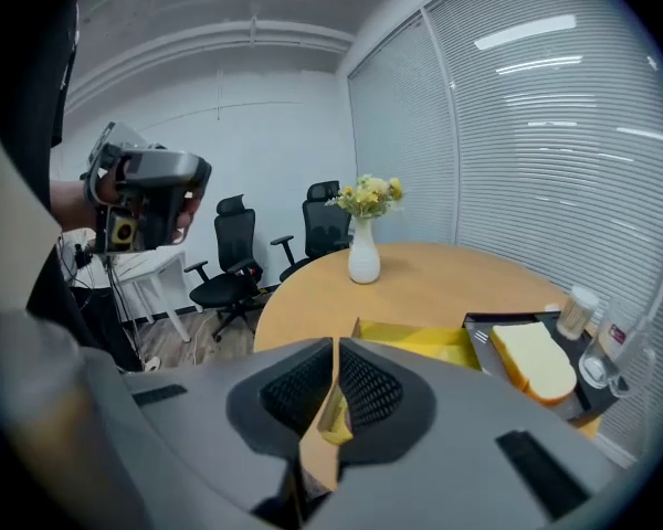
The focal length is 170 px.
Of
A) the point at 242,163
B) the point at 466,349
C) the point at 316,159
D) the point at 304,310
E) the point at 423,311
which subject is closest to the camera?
the point at 466,349

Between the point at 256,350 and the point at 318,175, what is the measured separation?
1.77m

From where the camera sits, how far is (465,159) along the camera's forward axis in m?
0.64

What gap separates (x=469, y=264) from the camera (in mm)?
543

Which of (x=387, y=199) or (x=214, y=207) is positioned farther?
(x=214, y=207)

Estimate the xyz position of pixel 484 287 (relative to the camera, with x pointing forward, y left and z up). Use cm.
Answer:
(39.1, -45.9, -7.3)

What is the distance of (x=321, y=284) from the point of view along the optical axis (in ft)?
1.79

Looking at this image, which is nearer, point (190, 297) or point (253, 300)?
point (190, 297)

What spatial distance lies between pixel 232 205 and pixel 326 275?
126.8 centimetres

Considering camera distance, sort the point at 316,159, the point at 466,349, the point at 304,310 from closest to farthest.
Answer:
the point at 466,349
the point at 304,310
the point at 316,159

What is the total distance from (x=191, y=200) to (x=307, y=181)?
1.73m

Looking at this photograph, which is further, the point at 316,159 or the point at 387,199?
the point at 316,159

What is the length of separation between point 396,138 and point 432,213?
65.4 centimetres

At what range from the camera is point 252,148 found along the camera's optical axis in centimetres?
137.3

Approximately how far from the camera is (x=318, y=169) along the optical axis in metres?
1.64

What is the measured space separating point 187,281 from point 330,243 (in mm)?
1632

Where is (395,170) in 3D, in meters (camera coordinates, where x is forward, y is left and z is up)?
(1.149, -0.497, 0.744)

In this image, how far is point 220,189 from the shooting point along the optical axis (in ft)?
4.61

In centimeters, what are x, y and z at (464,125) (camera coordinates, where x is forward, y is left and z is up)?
(55.8, -69.2, 73.0)

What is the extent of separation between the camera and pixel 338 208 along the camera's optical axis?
1.39 m

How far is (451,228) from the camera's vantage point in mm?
853

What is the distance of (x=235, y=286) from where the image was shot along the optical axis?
4.022 ft

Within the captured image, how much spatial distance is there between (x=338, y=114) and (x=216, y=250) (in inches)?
79.30
